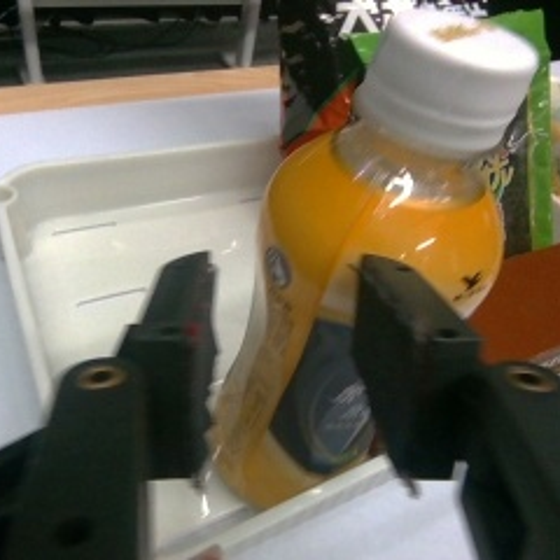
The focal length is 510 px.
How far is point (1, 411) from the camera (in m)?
0.206
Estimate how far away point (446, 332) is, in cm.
7.4
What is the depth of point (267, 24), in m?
2.280
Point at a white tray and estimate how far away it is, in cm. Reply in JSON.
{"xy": [94, 218], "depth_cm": 29.1}
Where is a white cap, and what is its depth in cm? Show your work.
Position in the image: (442, 89)
Endpoints: (377, 51), (513, 112)
Apparent span = sqrt((513 - 377)^2 + (112 - 51)^2) = 149 px
Real span ≈ 2.9 cm
Distance = focal length * real span / apparent span = 510 * 2.9 / 149 = 9.9 cm
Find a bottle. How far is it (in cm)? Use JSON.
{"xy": [376, 192], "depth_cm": 11.1}
